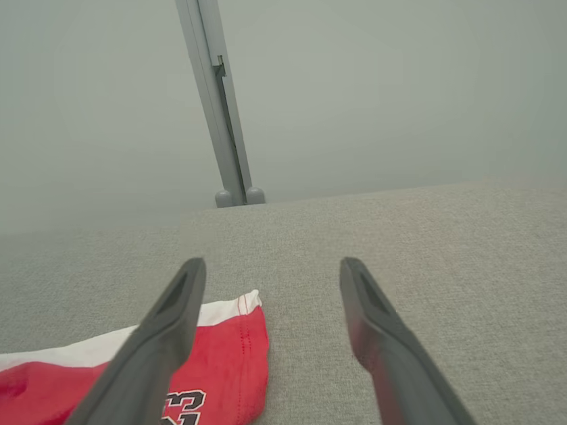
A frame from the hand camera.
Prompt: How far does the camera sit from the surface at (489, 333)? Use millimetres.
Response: approx. 212 mm

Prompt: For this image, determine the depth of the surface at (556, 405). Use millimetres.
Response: approx. 169 mm

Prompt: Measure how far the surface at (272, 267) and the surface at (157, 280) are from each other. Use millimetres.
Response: approx. 106 mm

